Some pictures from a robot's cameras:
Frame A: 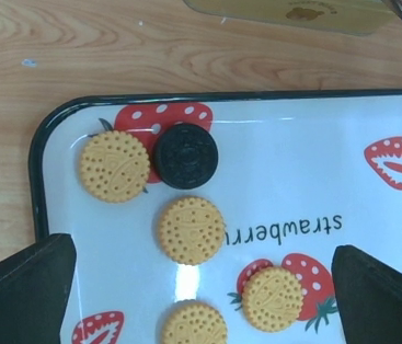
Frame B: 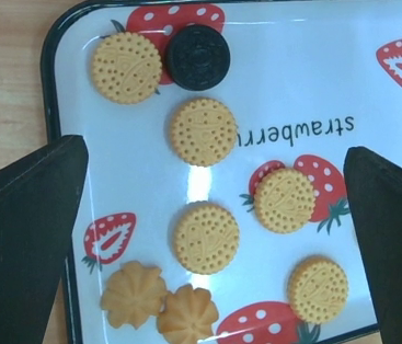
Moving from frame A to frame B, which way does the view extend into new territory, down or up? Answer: down
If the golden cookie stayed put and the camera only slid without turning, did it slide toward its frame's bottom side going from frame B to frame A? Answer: no
